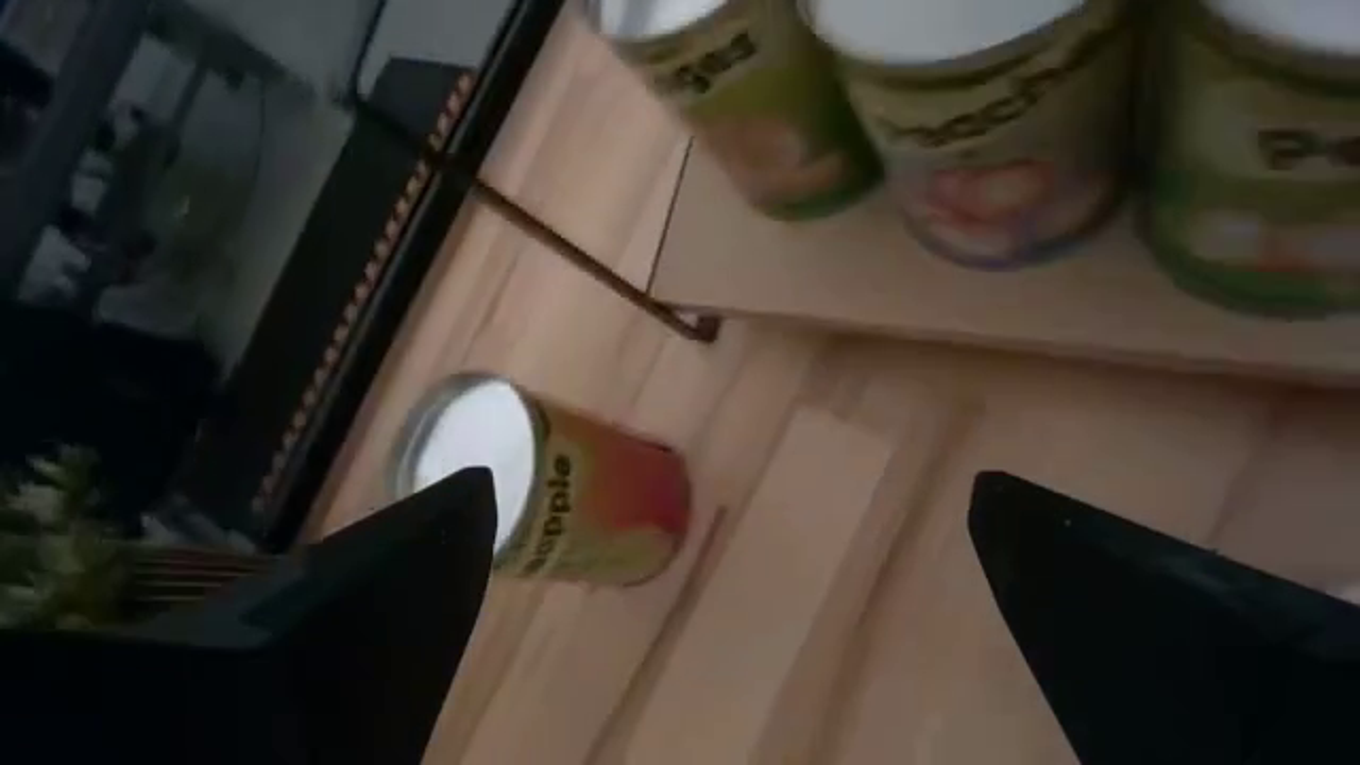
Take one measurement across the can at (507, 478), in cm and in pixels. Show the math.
Physical size ~ 11.3 cm
Edges: (403, 435), (677, 549)
Size in pixels = sqrt((677 - 403)**2 + (549 - 435)**2) = 297 px
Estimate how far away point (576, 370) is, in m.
0.337
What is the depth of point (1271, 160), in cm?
13.0
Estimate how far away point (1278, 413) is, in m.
0.202
